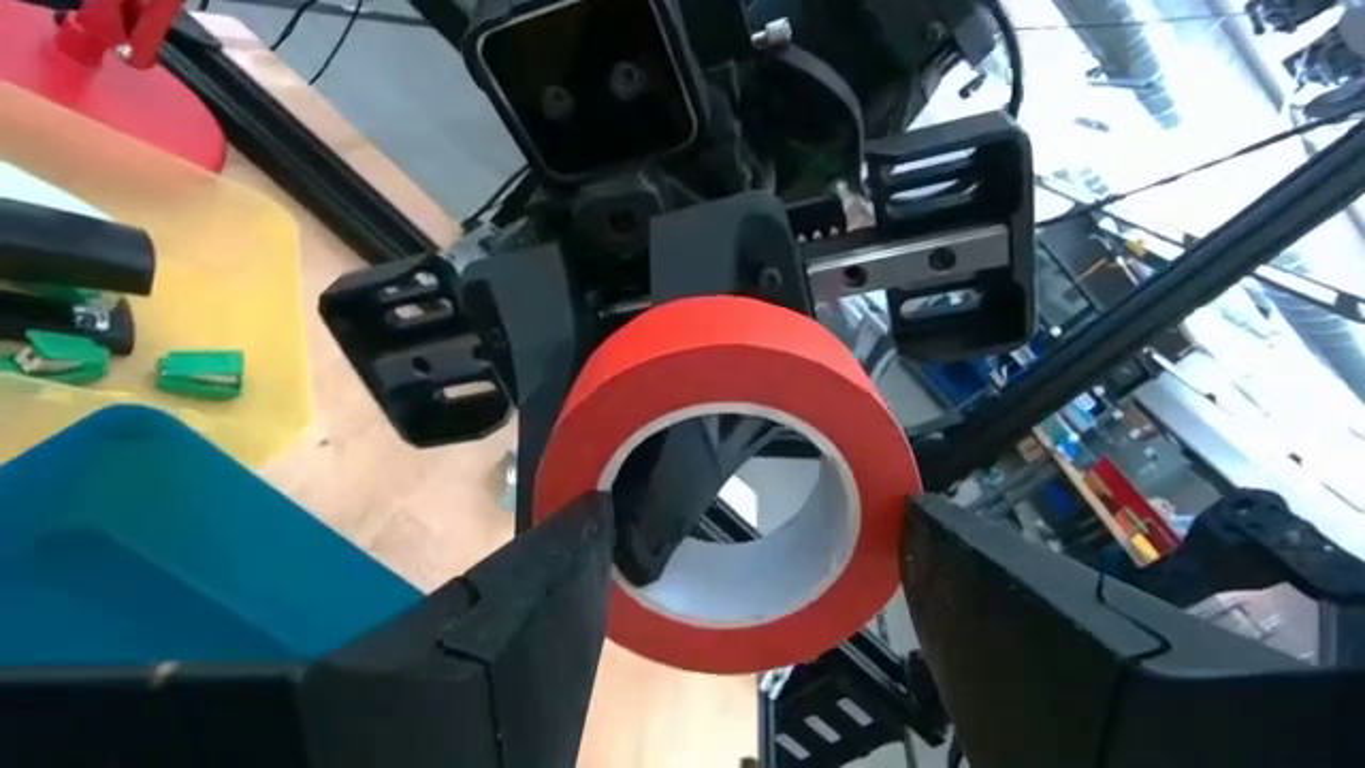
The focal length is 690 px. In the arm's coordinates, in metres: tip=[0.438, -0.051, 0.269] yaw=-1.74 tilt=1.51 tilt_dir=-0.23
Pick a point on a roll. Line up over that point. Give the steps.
Roll: at (756, 604)
Where the gripper would land: (751, 511)
Offset right in the image ≈ 0.015 m
Offset up in the image ≈ 0.002 m
Image right, in the arm's axes = (cos(yaw), sin(yaw)) = (cos(-1.74), sin(-1.74)) = (-0.168, -0.986)
Image up, in the arm's axes = (-sin(yaw), cos(yaw)) = (0.986, -0.168)
Move = offset right · image right + offset up · image up = 0.015 · (-0.168, -0.986) + 0.002 · (0.986, -0.168) = (-0.001, -0.015) m
Target = tip + move = (0.438, -0.051) + (-0.001, -0.015) = (0.437, -0.066) m
Distance to move = √((-0.001)² + (-0.015)²) = 0.015 m
Lined up already (within 0.02 m)? 0.015 < 0.02, so yes
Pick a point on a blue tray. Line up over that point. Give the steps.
Blue tray: at (167, 564)
Where the gripper would land: (751, 511)
Offset right in the image ≈ -0.078 m
Offset up in the image ≈ 0.146 m, after correcting for the viewing angle (in raw pixels, the point is below the landing spot)
Image right, in the arm's axes = (cos(yaw), sin(yaw)) = (cos(-1.74), sin(-1.74)) = (-0.168, -0.986)
Image up, in the arm's axes = (-sin(yaw), cos(yaw)) = (0.986, -0.168)
Move = offset right · image right + offset up · image up = -0.078 · (-0.168, -0.986) + 0.146 · (0.986, -0.168) = (0.157, 0.052) m
Target = tip + move = (0.438, -0.051) + (0.157, 0.052) = (0.595, 0.001) m
Distance to move = √(0.157² + 0.052²) = 0.165 m
Lined up already (within 0.02 m)? 0.165 ≥ 0.02, so no
